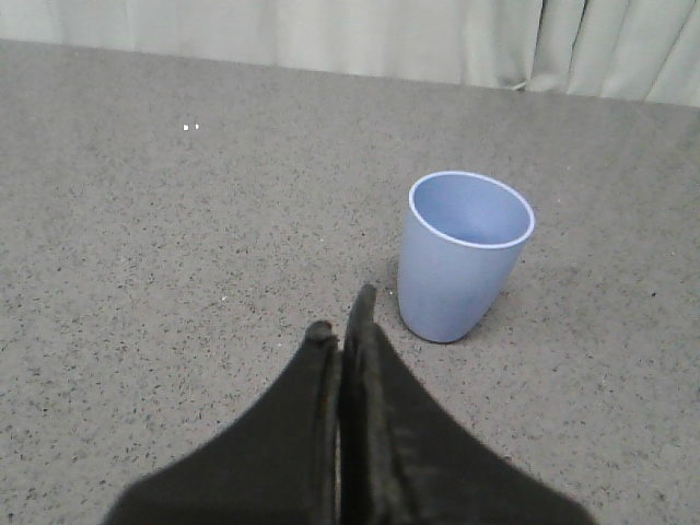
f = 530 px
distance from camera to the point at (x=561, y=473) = 31.8 cm
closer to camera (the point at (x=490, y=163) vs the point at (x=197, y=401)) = the point at (x=197, y=401)
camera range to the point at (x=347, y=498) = 8.2 cm
